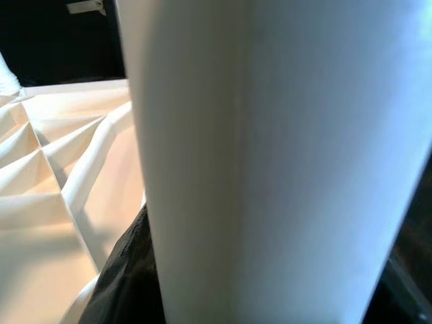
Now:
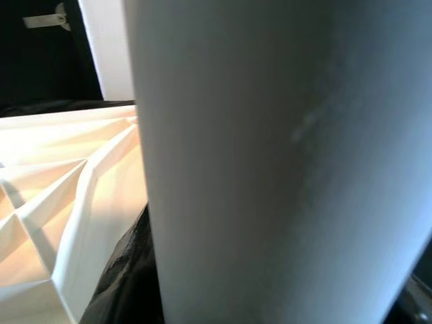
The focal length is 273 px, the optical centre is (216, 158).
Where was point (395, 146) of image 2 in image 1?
out of view
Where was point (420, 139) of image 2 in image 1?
out of view
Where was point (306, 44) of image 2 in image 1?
out of view
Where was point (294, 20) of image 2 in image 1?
out of view
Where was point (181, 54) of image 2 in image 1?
out of view
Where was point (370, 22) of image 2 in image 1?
out of view
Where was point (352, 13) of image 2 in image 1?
out of view
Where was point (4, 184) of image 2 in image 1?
[38, 135]
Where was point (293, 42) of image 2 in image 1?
out of view
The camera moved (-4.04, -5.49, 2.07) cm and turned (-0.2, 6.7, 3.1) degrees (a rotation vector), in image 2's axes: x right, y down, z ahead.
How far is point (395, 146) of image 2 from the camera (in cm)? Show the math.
In image 1: out of view, so can't triangulate
Depth ≈ 5.0 cm
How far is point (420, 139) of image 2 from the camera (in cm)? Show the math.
In image 1: out of view, so can't triangulate
Depth ≈ 4.9 cm
